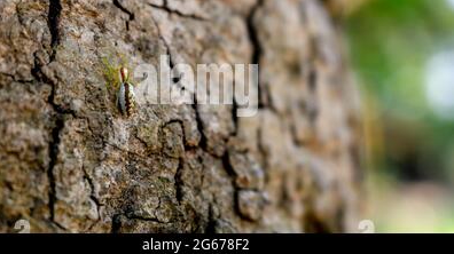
The distance from the camera to the small spider at (120, 87) is 15 cm.
